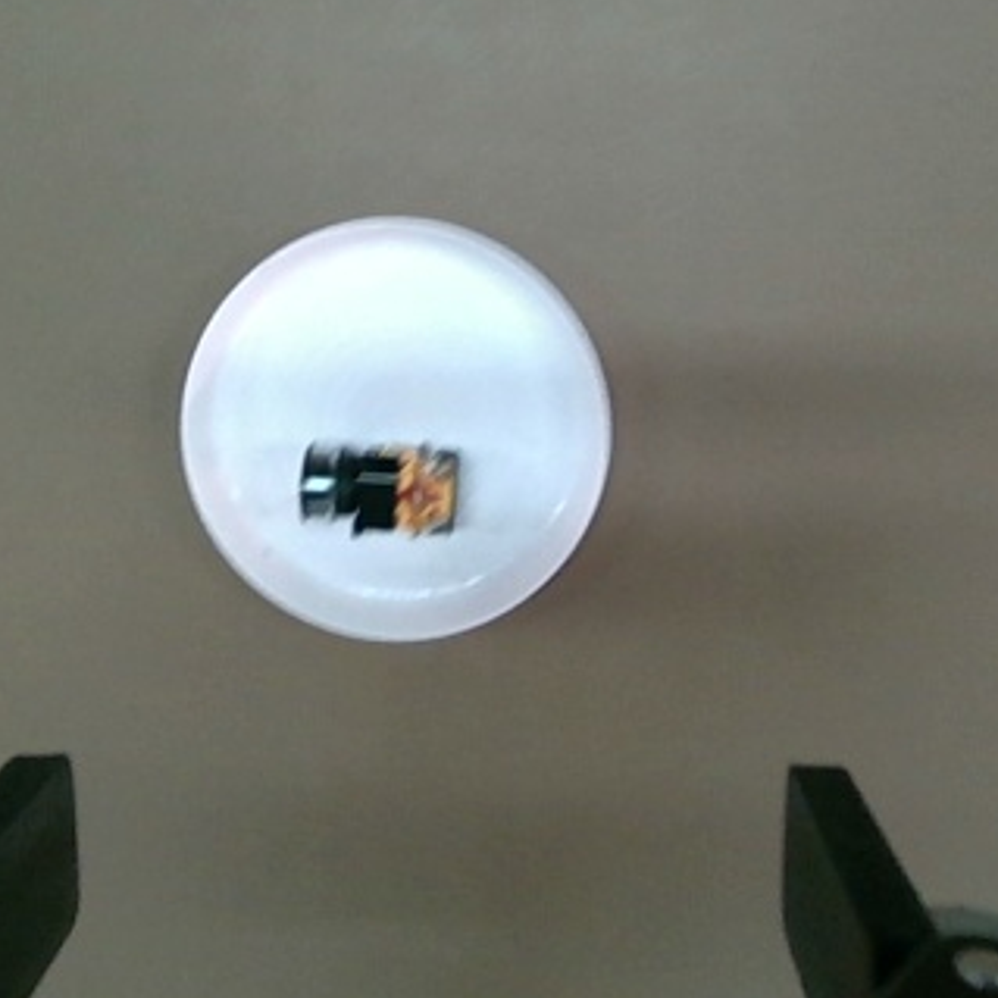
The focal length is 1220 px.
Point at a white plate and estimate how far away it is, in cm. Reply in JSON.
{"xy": [383, 333], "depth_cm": 52.3}
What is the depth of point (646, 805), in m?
0.551
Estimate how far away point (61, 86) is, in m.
0.521
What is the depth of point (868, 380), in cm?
52.2
